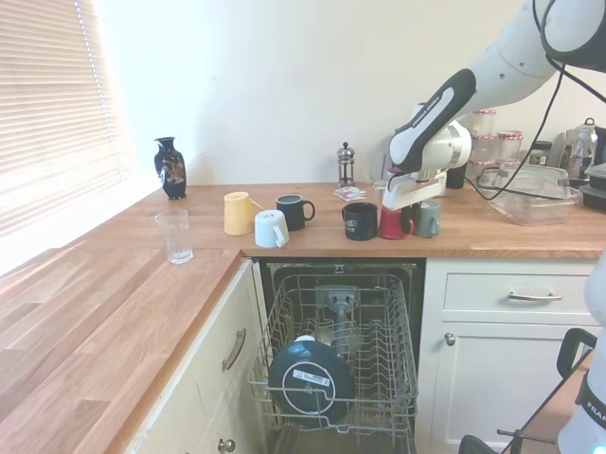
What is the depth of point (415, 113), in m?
0.874
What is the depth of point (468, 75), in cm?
63.6
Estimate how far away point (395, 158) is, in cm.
80.6
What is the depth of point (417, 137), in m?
0.747
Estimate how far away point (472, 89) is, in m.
0.633
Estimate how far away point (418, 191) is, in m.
0.968
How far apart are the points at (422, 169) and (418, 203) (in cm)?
21.2
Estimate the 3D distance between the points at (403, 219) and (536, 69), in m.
0.512
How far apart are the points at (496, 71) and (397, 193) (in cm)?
36.5
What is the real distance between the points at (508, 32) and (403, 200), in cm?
44.4
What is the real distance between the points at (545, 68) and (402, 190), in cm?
41.2
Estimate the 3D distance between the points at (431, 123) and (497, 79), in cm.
13.0
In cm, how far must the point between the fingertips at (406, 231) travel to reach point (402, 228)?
1.5
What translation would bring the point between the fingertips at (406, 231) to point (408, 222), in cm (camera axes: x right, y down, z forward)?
-0.4, -2.3, -3.4
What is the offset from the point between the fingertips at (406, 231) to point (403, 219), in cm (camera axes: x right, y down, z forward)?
-1.4, -3.1, -2.4
